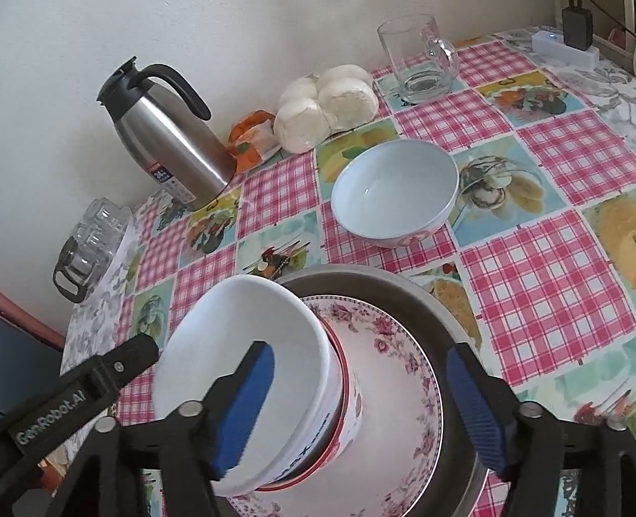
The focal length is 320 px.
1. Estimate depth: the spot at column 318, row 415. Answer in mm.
119 millimeters.
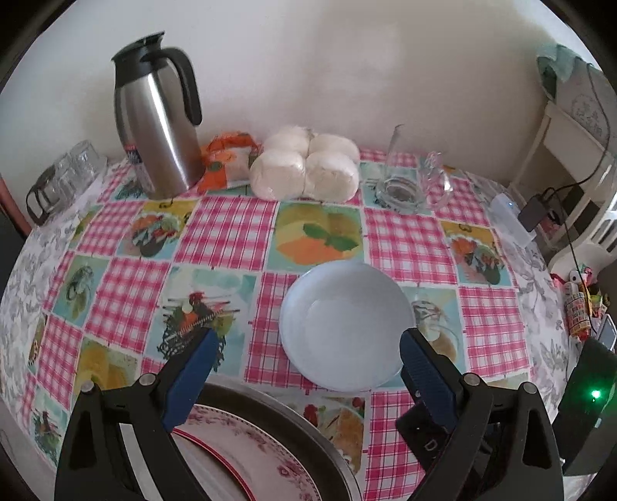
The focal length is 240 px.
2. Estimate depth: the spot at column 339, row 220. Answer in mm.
312 millimeters.
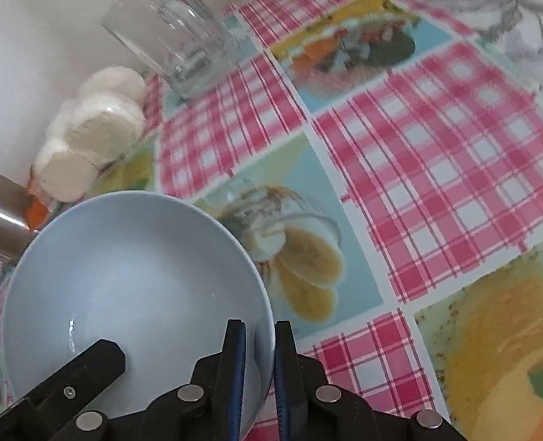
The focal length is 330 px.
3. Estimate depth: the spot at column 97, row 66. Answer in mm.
419 millimeters.
